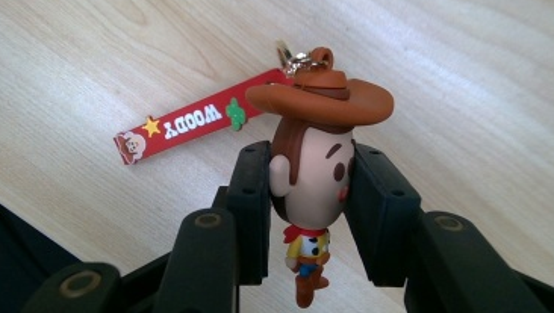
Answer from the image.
Pixel (173, 209) is at a depth of 190 mm.
The Woody figure keychain seen at (311, 168) is at a depth of 90 mm.
Pixel (521, 144) is at a depth of 181 mm.
Pixel (527, 176) is at a depth of 182 mm.
Pixel (242, 102) is at a depth of 176 mm.
Pixel (283, 195) is at a depth of 93 mm.
